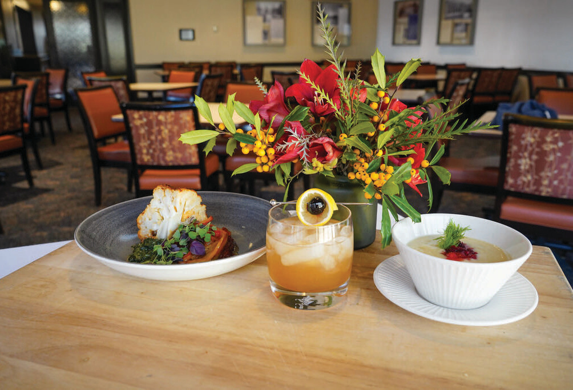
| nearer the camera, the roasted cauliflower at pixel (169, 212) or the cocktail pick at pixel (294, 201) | The cocktail pick. |
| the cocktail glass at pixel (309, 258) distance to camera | 61.8 centimetres. |
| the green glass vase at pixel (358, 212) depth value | 74.8 centimetres. |
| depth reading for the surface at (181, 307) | 64.7 centimetres. |
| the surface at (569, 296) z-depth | 65.8 centimetres. |
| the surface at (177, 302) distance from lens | 65.5 centimetres. |
